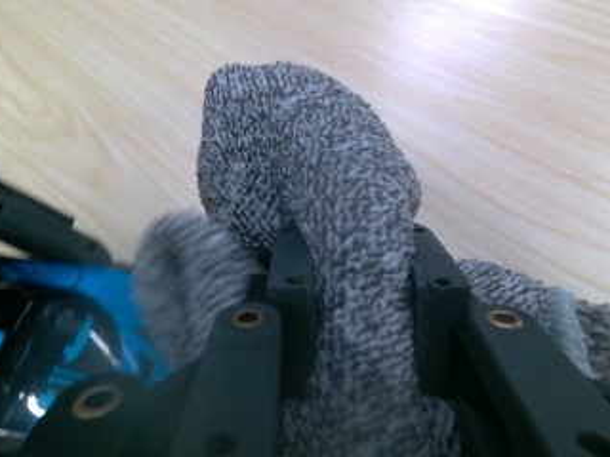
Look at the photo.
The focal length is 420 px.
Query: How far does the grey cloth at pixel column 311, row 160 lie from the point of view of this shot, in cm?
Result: 9.0
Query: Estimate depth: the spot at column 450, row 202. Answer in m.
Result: 0.207
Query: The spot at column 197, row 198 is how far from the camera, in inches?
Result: 8.9
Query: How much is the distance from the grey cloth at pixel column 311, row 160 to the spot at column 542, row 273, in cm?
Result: 14.3
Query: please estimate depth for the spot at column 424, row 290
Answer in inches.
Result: 2.9
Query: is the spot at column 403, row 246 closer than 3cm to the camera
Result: No
